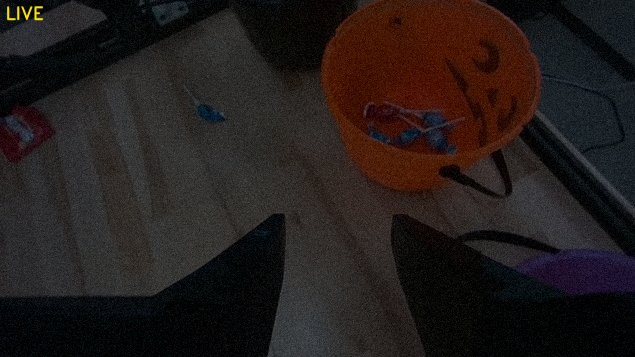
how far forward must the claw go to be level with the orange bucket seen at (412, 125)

~29.2 cm

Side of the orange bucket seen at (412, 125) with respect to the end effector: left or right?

right

